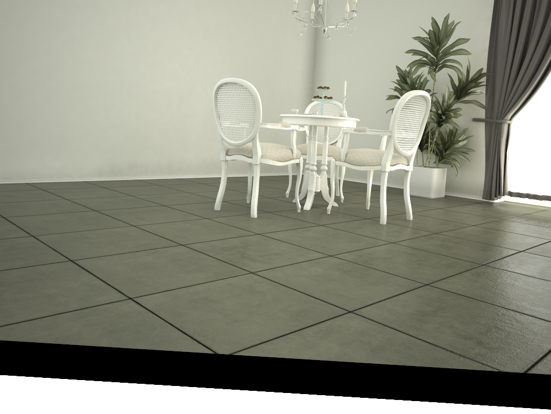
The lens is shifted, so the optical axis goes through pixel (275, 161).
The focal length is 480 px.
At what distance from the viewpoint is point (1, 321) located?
157 centimetres

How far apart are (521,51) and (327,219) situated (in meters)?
3.07

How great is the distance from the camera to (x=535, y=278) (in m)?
2.45

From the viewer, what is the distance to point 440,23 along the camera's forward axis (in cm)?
606

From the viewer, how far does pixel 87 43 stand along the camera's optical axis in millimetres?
5165

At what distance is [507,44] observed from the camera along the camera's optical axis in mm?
5239

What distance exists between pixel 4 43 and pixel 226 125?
8.32ft

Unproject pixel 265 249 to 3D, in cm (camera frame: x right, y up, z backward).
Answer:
(-6, -50, -271)

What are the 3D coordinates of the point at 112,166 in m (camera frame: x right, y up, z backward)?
(-1.88, -0.06, -5.48)

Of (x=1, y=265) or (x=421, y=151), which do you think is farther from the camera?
(x=421, y=151)

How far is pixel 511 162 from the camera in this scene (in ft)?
18.6

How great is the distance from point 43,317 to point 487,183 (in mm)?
4969

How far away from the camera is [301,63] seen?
7444 millimetres

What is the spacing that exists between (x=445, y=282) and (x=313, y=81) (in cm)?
568

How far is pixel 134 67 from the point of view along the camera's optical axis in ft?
18.2

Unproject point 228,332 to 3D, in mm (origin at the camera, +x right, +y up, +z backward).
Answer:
(-157, -568, -1582)

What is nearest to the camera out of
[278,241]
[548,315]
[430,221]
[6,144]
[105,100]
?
[548,315]

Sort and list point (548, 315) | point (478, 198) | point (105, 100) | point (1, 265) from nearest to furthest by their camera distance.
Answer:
1. point (548, 315)
2. point (1, 265)
3. point (105, 100)
4. point (478, 198)

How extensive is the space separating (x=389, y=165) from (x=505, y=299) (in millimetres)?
1750

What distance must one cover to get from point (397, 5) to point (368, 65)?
890 mm

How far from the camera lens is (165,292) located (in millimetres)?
1921

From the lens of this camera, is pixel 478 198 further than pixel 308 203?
Yes

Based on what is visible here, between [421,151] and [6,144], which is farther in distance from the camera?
[421,151]
